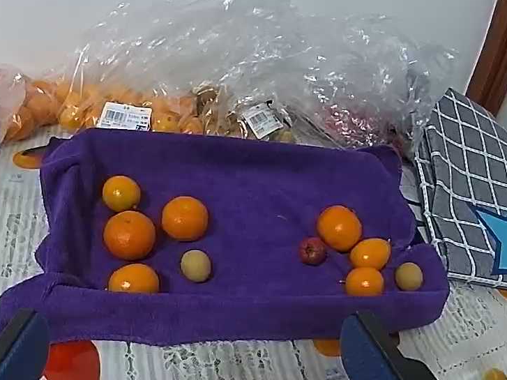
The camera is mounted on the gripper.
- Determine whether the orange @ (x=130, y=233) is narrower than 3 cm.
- no
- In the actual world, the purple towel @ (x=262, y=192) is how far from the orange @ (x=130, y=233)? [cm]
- Roughly 16.0 cm.
